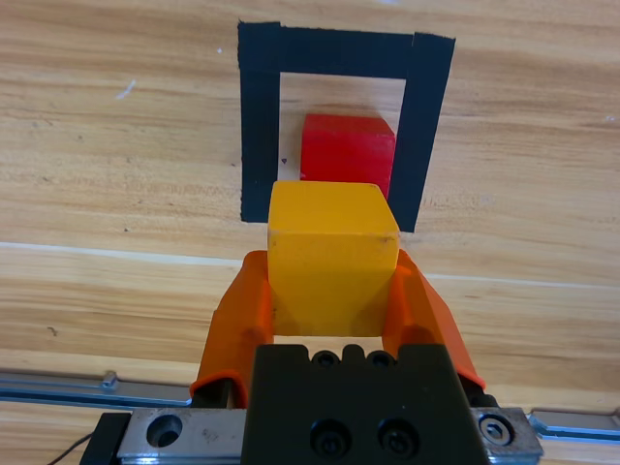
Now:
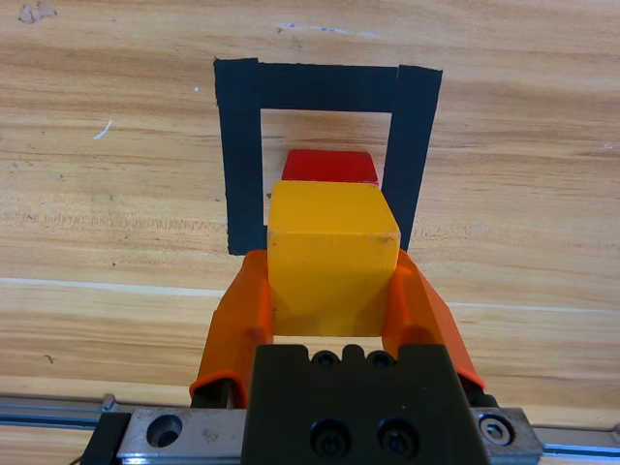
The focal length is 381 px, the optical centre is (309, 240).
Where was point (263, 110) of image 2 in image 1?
[282, 74]
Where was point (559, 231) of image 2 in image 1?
[563, 203]
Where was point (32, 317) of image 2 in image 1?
[39, 286]
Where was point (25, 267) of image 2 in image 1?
[36, 232]
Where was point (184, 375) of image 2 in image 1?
[189, 350]
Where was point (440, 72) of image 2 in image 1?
[453, 40]
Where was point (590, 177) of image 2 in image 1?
[593, 149]
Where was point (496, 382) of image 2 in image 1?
[498, 361]
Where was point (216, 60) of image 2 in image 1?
[240, 23]
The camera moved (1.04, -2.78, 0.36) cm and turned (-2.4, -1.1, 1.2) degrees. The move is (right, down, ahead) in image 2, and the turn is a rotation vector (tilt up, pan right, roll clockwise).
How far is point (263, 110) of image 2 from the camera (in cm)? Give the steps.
In image 1: (282, 74)
Lens distortion: small
With the camera's turn undone = (282, 74) rotated by (2.4, 1.1, -1.2) degrees = (285, 55)
Shift in y = 55 - 110 = -55 px
Pixels from centre = 55 - 240 = -185 px
Depth = (focal length * move down - pixels from centre * move ahead) / shift = (381 * (-2.78) - (-185) * 0.36) / (-55) = (-1059.18 - (-66.6)) / (-55) = -992.58 / (-55) = 18.0 cm
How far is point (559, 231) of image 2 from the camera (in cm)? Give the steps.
In image 1: (563, 203)
Lens distortion: small
With the camera's turn undone = (563, 203) rotated by (2.4, 1.1, -1.2) degrees = (574, 181)
Shift in y = 181 - 231 = -50 px
Pixels from centre = 181 - 240 = -59 px
Depth = (focal length * move down - pixels from centre * move ahead) / shift = (381 * (-2.78) - (-59) * 0.36) / (-50) = (-1059.18 - (-21.24)) / (-50) = -1037.94 / (-50) = 20.8 cm
